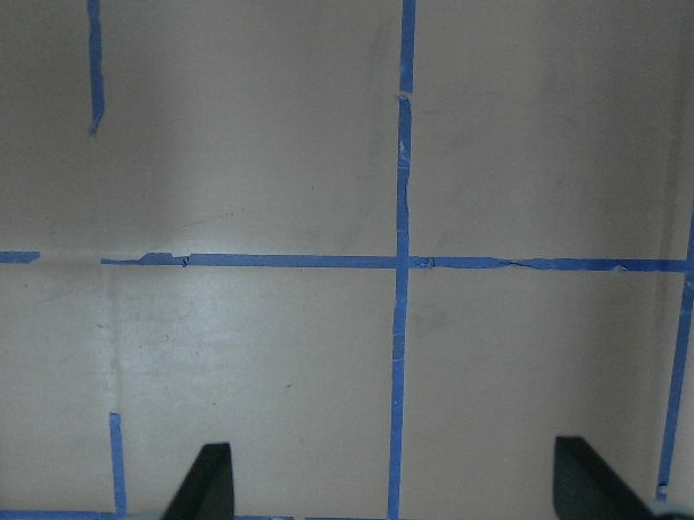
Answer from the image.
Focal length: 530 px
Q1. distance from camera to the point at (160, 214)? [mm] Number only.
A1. 433

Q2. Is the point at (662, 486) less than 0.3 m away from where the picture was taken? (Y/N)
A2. N

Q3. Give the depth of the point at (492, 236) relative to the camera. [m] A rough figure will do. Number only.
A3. 0.43

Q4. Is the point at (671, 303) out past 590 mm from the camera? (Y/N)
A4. N

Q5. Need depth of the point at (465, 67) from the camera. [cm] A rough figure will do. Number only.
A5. 41

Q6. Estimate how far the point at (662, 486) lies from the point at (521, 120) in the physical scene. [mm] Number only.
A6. 348

